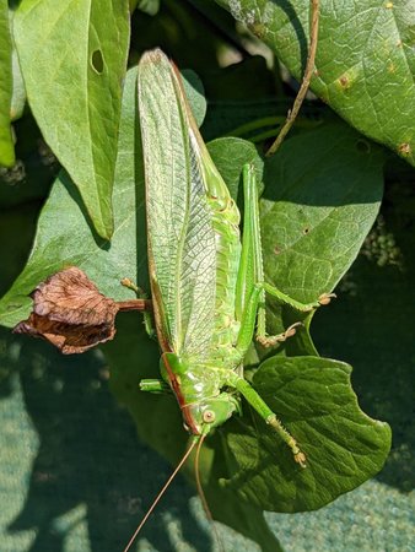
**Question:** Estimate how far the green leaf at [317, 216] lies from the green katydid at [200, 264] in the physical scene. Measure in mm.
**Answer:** 18 millimetres

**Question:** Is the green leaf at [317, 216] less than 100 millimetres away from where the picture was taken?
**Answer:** nope

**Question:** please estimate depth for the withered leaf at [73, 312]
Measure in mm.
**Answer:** 179 millimetres

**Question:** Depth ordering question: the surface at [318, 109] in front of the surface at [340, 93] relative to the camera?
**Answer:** nope

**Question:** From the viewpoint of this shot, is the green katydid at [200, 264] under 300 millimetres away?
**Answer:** yep

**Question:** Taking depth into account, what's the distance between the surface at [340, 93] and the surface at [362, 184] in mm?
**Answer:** 17 millimetres

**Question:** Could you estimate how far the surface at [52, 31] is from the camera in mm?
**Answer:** 182 millimetres

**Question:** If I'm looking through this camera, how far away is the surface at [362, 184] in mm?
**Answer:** 183 millimetres

